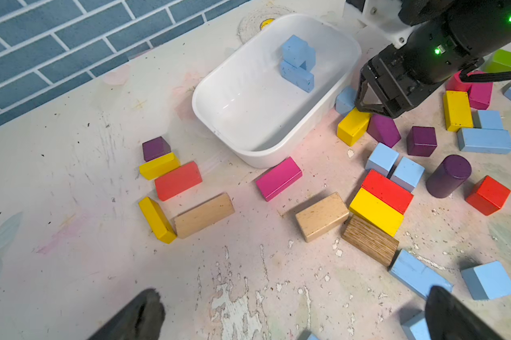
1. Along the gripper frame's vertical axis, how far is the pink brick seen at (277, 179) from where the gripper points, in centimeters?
down by 12.4 centimeters
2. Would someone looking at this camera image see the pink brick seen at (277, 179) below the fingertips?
no
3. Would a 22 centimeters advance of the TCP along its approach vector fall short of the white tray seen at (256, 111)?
yes
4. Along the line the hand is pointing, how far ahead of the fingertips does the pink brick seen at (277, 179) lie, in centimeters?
approximately 23.8 centimeters
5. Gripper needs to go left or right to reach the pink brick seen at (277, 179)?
left
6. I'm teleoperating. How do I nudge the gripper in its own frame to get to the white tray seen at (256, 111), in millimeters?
left by 57 millimeters, down by 73 millimeters, forward by 341 millimeters
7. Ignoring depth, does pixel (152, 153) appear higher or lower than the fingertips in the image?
higher
